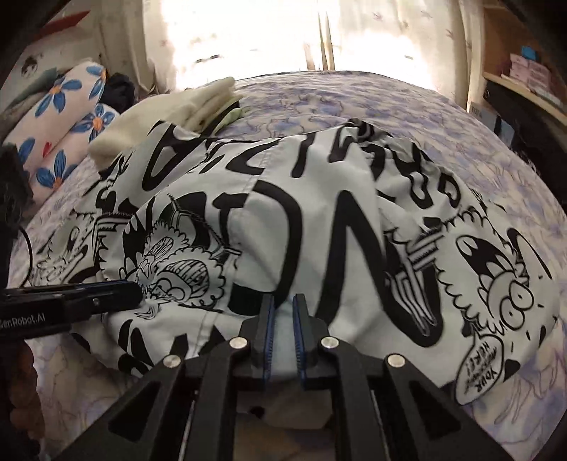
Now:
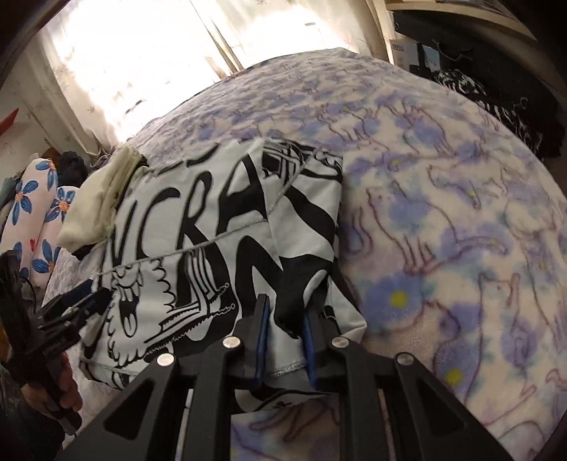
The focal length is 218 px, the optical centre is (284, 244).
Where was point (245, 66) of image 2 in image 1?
[338, 68]
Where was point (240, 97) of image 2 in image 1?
[361, 94]
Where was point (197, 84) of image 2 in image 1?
[284, 65]
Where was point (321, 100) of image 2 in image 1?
[455, 138]
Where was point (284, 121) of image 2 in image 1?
[433, 141]
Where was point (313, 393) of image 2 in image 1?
on the gripper
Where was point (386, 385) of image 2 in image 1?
on the gripper
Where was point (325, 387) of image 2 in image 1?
on the gripper
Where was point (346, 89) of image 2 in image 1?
[472, 139]
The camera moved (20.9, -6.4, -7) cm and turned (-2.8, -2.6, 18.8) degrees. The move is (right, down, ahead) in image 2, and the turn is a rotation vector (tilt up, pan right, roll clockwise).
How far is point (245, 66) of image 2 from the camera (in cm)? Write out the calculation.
In image 1: (338, 68)
Lens distortion: too large to triangulate
Depth ≈ 87.3 cm
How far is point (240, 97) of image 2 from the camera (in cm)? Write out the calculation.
In image 1: (361, 94)
Lens distortion: too large to triangulate
Depth ≈ 51.5 cm
